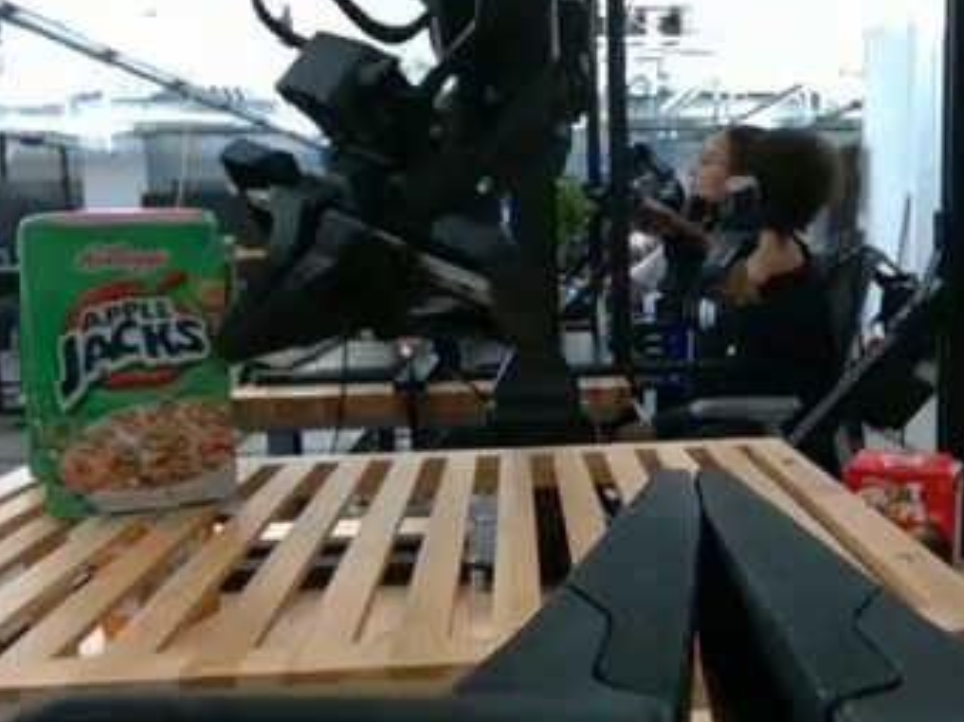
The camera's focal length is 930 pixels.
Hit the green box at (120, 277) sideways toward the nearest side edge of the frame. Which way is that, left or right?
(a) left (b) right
(a)
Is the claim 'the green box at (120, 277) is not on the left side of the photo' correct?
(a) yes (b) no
(b)
